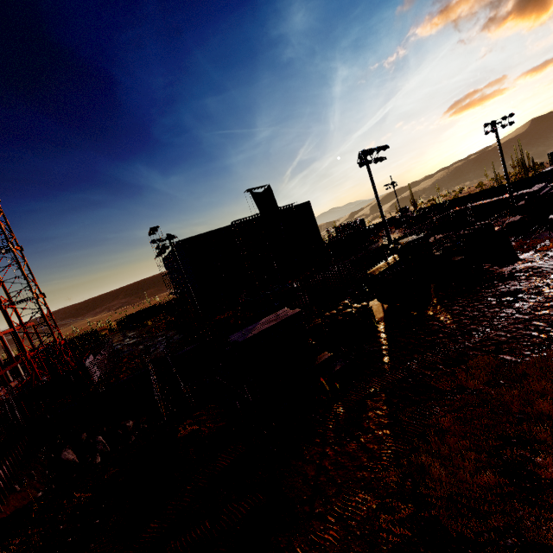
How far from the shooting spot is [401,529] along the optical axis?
20.7 ft

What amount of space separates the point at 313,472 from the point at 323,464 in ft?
1.33

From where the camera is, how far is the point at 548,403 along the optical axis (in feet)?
26.1

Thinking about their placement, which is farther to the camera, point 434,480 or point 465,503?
point 434,480

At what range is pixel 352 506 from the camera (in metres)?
7.24

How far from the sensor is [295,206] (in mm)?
48781

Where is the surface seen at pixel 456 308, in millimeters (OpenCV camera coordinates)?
(10354, 1862, 15891)

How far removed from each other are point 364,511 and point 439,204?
220 feet

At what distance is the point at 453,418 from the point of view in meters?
8.59

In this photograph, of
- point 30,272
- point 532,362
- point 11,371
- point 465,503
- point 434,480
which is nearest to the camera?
point 465,503

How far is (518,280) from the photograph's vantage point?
54.6ft

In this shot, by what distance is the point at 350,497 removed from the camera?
750cm

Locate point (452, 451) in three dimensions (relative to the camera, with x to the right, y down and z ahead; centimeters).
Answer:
(483, 481, 760)

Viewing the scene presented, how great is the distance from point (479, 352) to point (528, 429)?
14.1 ft

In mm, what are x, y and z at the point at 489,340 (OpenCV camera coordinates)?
(9232, 2790, 11984)

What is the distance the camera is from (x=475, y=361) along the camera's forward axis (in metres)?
10.7

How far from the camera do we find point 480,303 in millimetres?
15484

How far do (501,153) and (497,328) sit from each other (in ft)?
96.0

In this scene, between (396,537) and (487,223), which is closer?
(396,537)

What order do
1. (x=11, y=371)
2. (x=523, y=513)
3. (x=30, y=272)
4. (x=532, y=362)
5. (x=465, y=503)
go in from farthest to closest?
(x=11, y=371)
(x=30, y=272)
(x=532, y=362)
(x=465, y=503)
(x=523, y=513)

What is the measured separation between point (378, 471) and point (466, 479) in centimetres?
214

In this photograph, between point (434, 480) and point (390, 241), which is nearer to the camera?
point (434, 480)

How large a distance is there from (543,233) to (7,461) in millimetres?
43650
